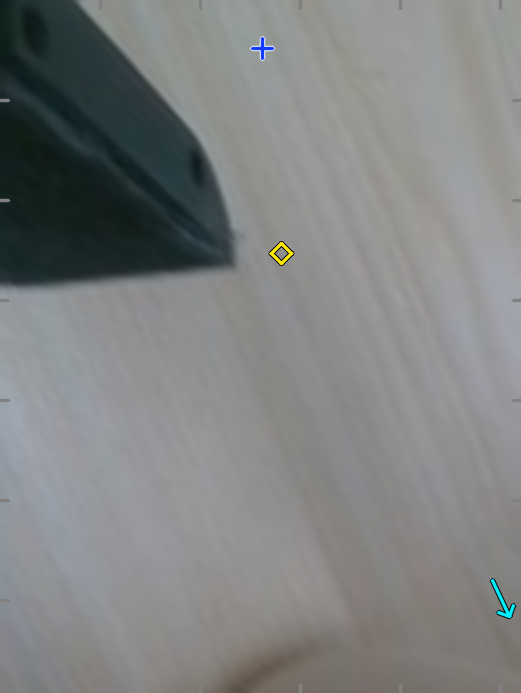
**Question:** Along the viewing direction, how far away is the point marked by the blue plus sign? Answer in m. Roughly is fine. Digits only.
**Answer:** 0.18

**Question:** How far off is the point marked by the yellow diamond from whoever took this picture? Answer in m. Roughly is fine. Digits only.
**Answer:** 0.18

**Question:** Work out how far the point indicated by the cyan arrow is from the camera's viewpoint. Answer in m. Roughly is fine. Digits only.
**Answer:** 0.20

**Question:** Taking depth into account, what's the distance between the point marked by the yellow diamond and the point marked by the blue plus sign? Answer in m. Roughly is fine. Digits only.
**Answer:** 0.03

